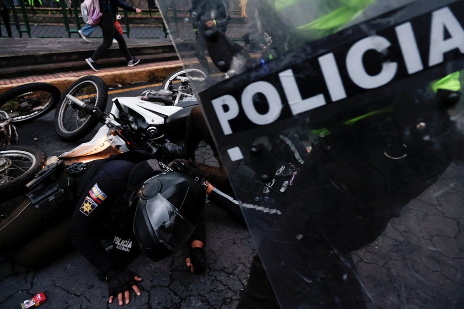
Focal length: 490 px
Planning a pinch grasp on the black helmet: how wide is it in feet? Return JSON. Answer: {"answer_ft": 0.8}
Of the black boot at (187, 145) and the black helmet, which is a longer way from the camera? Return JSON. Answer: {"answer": "black boot"}
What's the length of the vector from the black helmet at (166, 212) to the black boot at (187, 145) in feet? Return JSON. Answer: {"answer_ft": 2.3}
